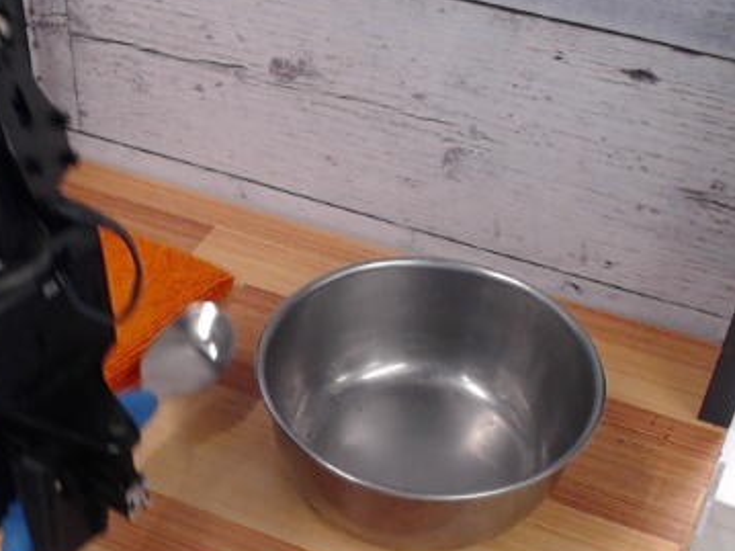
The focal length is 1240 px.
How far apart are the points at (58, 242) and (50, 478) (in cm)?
6.9
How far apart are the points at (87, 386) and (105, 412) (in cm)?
1.4
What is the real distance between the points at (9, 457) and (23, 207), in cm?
10.7
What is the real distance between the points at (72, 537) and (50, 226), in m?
0.10
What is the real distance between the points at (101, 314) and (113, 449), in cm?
5.0
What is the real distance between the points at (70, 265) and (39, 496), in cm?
7.1
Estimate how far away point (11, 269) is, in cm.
33.7
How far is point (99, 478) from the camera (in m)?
0.37
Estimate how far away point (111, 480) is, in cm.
36.5
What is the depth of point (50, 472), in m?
0.36
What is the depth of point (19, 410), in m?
0.36
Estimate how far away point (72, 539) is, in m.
0.40
